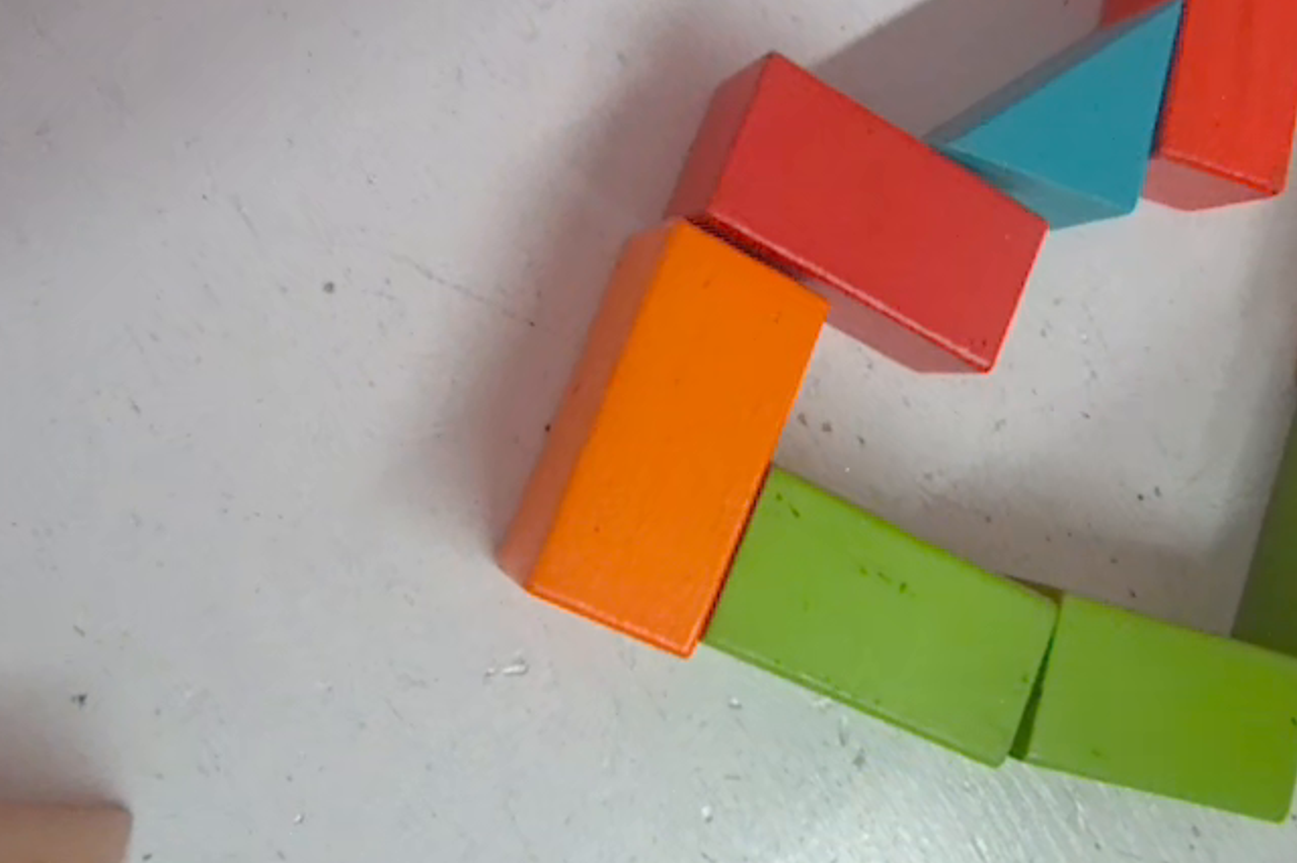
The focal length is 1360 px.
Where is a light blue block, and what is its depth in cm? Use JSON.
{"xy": [1062, 136], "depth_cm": 23.6}
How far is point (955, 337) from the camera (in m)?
0.23
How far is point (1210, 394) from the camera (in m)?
0.28
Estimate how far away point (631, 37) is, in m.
0.24
